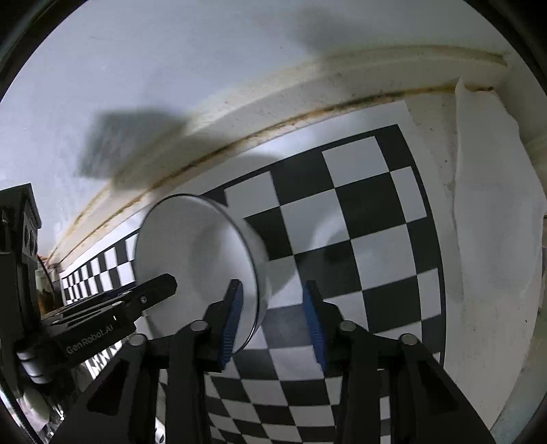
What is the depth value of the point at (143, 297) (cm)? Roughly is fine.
That's 14 cm.
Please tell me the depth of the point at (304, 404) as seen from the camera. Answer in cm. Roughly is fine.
The point at (304, 404) sits about 16 cm away.
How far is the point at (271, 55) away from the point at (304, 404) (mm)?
I'd say 296 mm.
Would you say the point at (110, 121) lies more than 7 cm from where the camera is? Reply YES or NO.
YES
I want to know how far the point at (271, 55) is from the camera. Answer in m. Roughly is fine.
It's 0.10 m away.
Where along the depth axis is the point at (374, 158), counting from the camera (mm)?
132 mm from the camera.
